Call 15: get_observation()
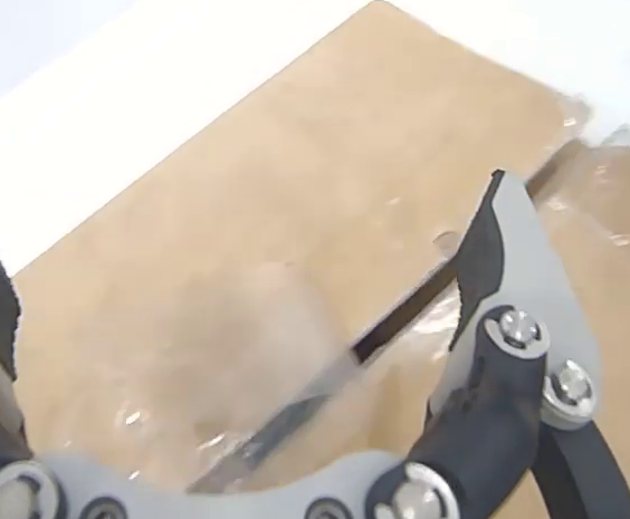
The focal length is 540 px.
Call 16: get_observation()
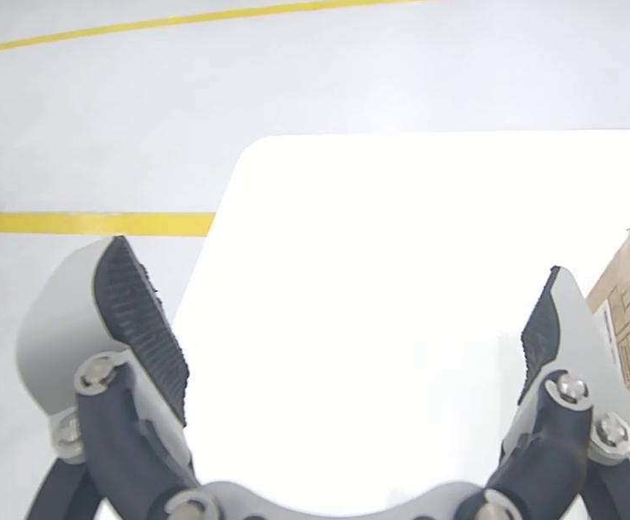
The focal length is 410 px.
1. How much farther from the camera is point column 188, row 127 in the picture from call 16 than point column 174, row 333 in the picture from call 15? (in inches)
58 in
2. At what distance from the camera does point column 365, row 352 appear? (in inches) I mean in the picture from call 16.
about 16 in
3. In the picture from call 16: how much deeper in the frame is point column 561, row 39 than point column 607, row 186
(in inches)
about 43 in
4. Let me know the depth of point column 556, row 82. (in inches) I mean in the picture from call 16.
about 56 in
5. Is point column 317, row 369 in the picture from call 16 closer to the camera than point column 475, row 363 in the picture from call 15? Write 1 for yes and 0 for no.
0
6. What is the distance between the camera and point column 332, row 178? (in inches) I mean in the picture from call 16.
about 22 in
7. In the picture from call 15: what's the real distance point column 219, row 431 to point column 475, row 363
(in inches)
about 5 in
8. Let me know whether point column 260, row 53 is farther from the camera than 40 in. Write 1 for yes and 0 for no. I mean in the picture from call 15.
0
